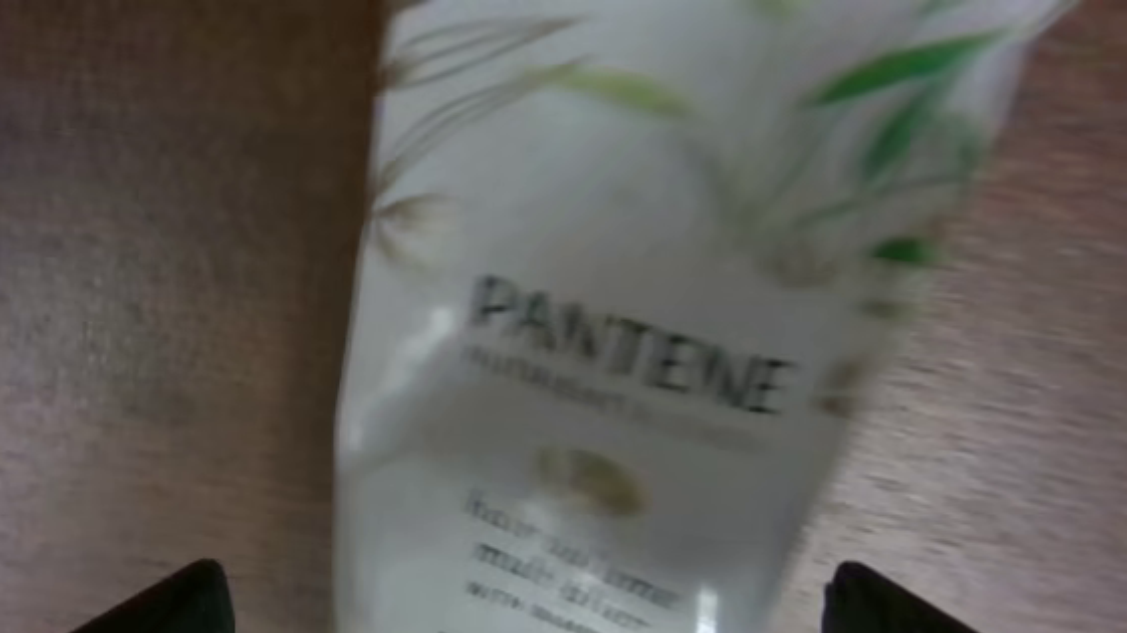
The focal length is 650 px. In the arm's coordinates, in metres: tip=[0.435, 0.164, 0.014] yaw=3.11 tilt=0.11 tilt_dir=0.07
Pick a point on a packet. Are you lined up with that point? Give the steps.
Packet: at (673, 171)
Spot straight below the gripper: (517, 598)
Error right in the picture ~ 0.017 m
Error up in the picture ~ 0.060 m
Picture right, in the arm's axes = (cos(yaw), sin(yaw)) = (cos(3.11), sin(3.11)) = (-1.000, 0.032)
Picture up, in the arm's axes = (-sin(yaw), cos(yaw)) = (-0.032, -1.000)
Move = error right * picture right + error up * picture up = 0.017 * (-1.000, 0.032) + 0.060 * (-0.032, -1.000) = (-0.019, -0.059) m
Goal = tip + move = (0.435, 0.164) + (-0.019, -0.059) = (0.416, 0.105) m
Distance to move = sqrt((-0.019)**2 + (-0.059)**2) = 0.062 m
Lined up (within 0.02 m)? 0.062 >= 0.02, so no
